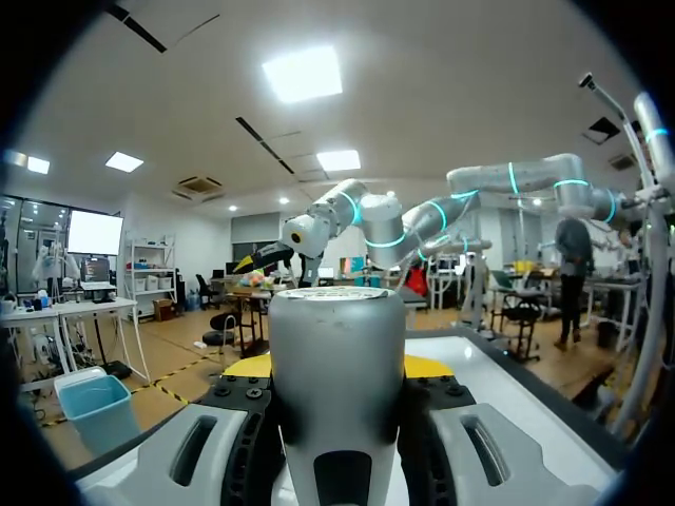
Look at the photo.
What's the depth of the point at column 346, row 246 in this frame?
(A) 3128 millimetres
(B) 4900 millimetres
(B)
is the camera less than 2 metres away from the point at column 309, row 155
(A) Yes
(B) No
(B)
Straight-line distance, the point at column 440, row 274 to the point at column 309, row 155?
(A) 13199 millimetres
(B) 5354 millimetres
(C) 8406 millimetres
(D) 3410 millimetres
(D)
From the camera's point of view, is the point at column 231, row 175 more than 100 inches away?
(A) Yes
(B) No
(A)
